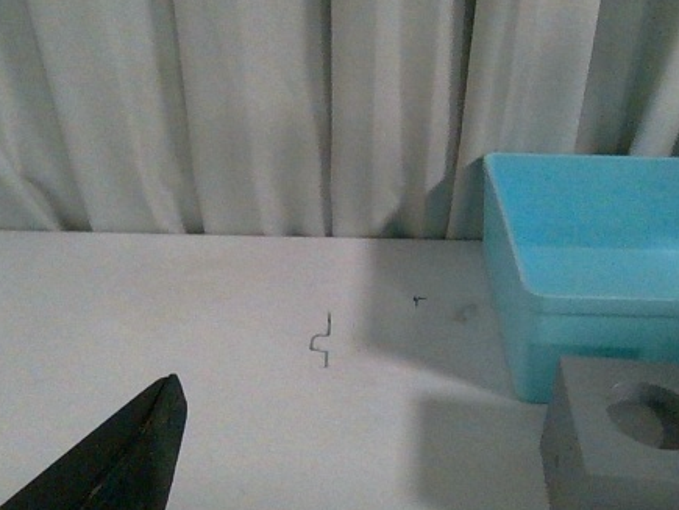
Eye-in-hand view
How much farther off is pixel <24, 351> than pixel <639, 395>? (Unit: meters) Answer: 0.161
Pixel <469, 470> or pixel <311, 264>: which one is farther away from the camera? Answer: pixel <311, 264>
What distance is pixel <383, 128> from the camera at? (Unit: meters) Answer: 0.576
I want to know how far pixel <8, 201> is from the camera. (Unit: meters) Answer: 0.654
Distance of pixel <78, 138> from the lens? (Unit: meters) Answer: 0.597
